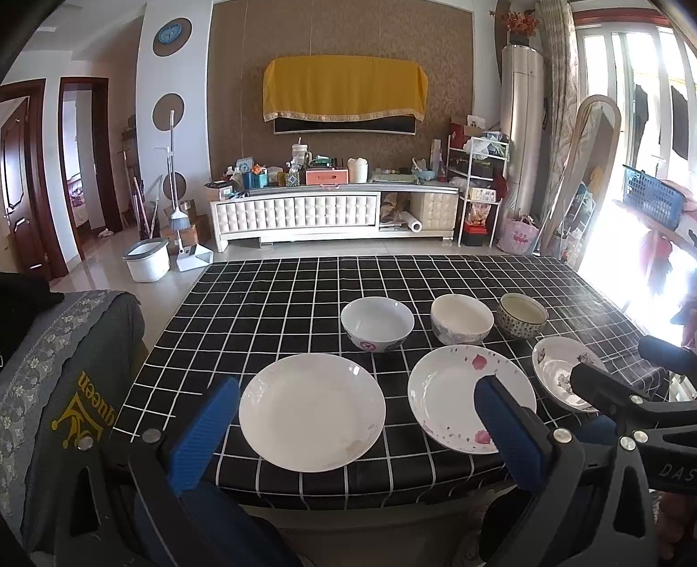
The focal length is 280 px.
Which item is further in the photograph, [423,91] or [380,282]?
[423,91]

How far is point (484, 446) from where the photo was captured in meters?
0.272

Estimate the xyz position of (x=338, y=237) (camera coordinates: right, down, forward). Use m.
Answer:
(-0.068, -0.313, 1.872)

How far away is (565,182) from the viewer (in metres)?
1.575

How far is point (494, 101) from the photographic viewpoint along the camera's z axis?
1.658m

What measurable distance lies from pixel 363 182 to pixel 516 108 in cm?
132.0

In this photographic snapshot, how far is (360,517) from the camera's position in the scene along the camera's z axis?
45.3 cm

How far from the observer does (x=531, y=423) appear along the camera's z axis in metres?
0.067

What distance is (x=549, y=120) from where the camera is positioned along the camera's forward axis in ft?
4.740

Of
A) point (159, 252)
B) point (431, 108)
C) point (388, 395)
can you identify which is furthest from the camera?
point (431, 108)

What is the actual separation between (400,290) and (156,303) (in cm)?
134.4

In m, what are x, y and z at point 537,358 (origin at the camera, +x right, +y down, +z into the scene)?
(0.326, 0.127, 0.384)

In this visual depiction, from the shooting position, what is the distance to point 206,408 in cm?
7.9

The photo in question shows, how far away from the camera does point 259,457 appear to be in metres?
0.273

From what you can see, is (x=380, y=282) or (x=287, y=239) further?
(x=287, y=239)

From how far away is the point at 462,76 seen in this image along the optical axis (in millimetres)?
1590

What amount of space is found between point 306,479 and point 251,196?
5.554ft

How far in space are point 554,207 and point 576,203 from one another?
1.670 feet

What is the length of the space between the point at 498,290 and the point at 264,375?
562mm

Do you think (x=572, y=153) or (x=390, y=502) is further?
(x=572, y=153)

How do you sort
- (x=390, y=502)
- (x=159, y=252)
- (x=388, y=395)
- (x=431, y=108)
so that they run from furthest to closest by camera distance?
(x=431, y=108)
(x=159, y=252)
(x=388, y=395)
(x=390, y=502)

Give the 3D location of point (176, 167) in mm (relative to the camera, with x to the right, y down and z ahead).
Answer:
(-1352, -922, 1736)

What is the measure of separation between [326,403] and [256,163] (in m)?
1.965
